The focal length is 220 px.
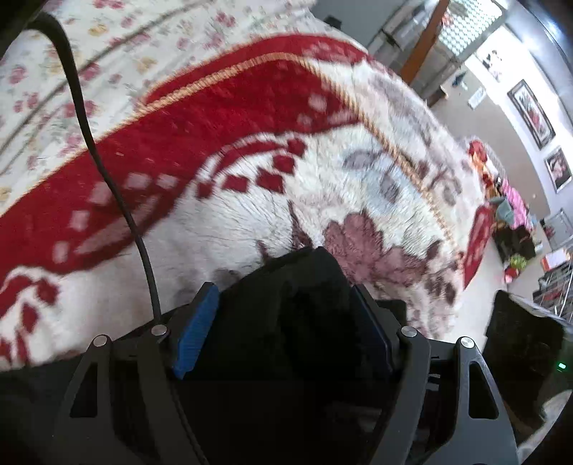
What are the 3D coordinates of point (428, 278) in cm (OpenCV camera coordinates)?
(16.5, 5.0, 21.1)

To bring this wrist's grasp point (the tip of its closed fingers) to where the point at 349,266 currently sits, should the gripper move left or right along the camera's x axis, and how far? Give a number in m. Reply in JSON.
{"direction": "right", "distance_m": 0.058}

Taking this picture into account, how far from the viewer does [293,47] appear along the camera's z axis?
0.240 m

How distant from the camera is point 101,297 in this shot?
4.03 inches

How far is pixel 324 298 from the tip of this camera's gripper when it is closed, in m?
0.026

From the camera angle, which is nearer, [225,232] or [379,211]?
[225,232]

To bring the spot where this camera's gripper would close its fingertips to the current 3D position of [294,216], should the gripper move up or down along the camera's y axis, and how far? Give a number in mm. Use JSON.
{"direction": "up", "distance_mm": 50}

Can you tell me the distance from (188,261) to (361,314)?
0.376 feet

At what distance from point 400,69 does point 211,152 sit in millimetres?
815

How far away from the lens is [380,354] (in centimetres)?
7.2

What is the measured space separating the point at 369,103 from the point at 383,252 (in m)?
0.190

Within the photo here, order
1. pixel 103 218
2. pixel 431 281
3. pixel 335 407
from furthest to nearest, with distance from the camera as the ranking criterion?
pixel 431 281, pixel 103 218, pixel 335 407

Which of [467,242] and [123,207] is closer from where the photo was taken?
[123,207]

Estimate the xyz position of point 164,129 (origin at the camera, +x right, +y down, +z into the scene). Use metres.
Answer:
(-0.121, -0.106, 0.181)

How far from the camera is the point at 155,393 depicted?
0.144ft

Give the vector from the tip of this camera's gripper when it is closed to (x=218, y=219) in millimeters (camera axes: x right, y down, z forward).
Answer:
(-50, -46, 35)

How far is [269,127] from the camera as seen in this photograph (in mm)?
217

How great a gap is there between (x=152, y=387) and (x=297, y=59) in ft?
1.037

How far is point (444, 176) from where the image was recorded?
0.785ft

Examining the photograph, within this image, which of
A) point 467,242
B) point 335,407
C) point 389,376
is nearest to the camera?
point 389,376

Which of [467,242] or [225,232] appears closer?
[225,232]

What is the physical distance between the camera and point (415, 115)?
0.891 ft

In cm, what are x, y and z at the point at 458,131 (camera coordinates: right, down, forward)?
(301.8, -177.0, 259.5)

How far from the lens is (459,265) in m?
0.217

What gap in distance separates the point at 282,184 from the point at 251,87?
0.126 m

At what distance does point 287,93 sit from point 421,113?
25.4 centimetres

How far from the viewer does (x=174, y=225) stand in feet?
0.485
